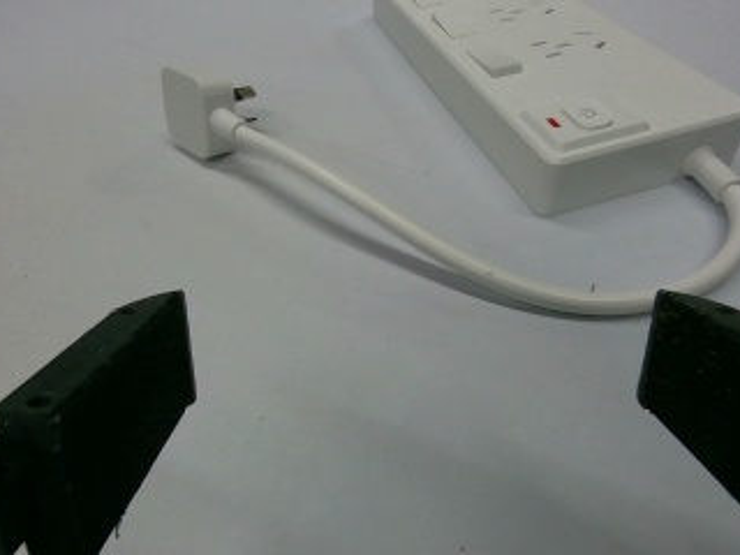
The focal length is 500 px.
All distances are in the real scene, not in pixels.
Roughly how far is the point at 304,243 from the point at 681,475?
0.136 metres

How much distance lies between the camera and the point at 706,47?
0.266 meters

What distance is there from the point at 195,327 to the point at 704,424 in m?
0.141

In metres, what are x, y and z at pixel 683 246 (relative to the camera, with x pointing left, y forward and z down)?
(-0.109, 0.173, -0.011)

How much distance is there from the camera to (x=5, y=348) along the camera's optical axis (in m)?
0.167

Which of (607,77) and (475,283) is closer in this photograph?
(475,283)

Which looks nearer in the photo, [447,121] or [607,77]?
[607,77]

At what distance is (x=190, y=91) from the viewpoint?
0.699 ft

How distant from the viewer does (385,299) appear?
0.168 m

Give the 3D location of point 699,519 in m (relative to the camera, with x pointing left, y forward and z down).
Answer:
(-0.077, 0.116, 0.056)

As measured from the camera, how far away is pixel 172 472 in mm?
133

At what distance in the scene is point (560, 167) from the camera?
17.4cm

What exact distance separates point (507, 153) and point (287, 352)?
0.116m

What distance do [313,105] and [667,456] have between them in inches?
8.47

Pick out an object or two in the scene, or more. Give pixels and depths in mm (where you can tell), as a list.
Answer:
- plug (195,109): 216 mm
- cable (435,243)
- power strip (560,86): 203 mm

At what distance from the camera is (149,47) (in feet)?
1.073

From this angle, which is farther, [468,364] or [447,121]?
[447,121]

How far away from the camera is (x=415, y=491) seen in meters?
0.125
